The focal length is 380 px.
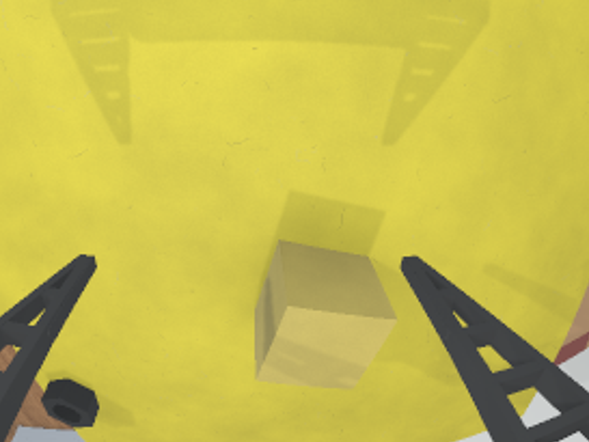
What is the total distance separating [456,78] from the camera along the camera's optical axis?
133 mm

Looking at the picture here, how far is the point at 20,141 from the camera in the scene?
0.124 metres

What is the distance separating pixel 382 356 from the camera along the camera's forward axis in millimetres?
204

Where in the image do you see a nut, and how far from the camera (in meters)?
(72, 397), 0.187 meters

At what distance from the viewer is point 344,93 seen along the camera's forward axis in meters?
0.132

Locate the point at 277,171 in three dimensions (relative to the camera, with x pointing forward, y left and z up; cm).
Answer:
(14.3, 0.7, 1.9)

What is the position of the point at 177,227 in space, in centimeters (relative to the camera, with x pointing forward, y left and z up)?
(15.1, 4.7, -0.3)

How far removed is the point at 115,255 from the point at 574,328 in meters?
0.311

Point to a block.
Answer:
(320,318)

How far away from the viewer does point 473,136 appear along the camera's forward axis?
14.6cm

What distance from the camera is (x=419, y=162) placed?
0.148 meters

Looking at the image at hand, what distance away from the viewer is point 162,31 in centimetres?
11.3

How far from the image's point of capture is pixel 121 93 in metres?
0.122

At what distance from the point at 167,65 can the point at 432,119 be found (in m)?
0.103
